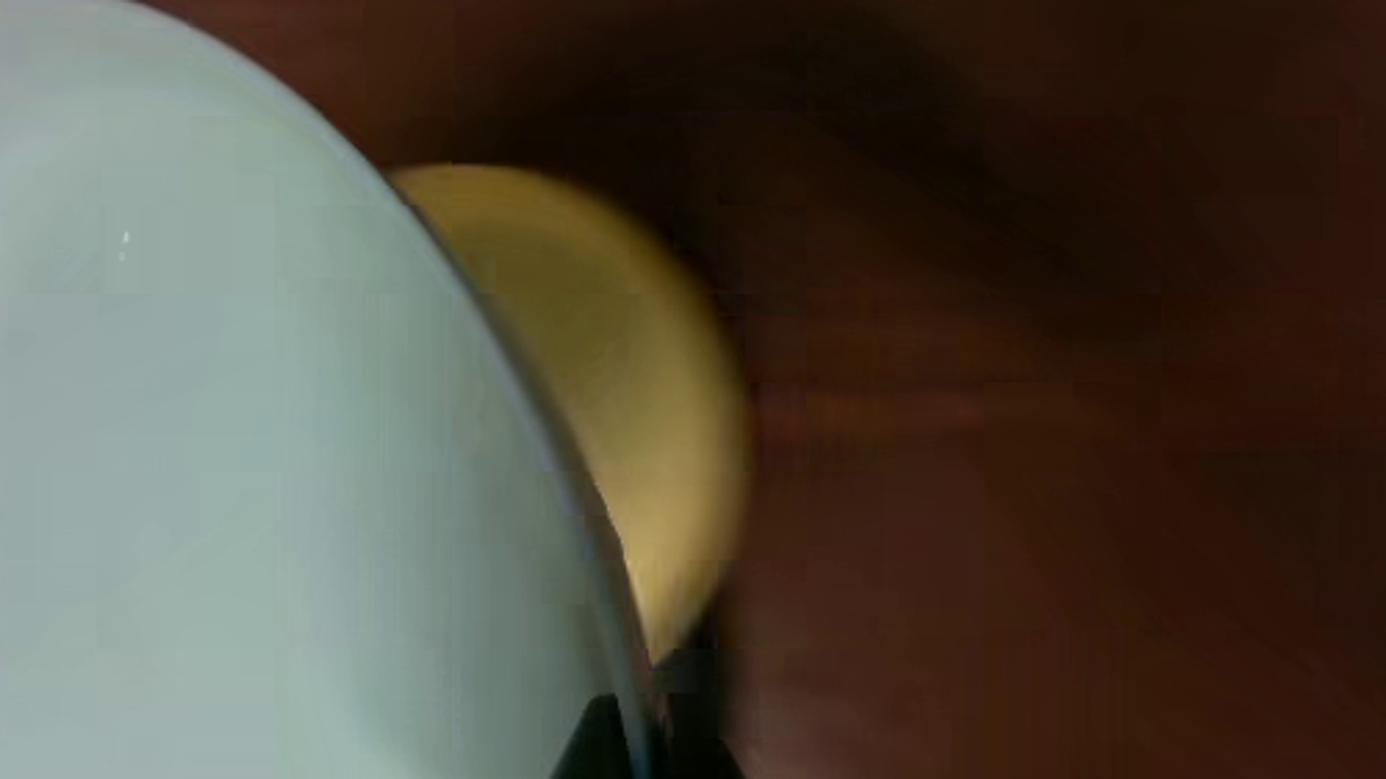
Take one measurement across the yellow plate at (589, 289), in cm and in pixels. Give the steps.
Physical size ≈ 15.1 cm
Edges: (512, 171), (724, 563)
Size in pixels = √((724 − 512)² + (563 − 171)²) = 446 px
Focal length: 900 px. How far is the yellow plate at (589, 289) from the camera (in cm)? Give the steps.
Distance = focal length × physical size ÷ size in pixels = 900 × 15.1 ÷ 446 = 30.5 cm
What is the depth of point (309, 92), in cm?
36.5
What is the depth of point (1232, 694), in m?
0.29
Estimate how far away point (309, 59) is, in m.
0.37
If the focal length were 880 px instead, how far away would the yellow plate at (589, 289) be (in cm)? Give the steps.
Distance = focal length × physical size ÷ size in pixels = 880 × 15.1 ÷ 446 = 29.8 cm
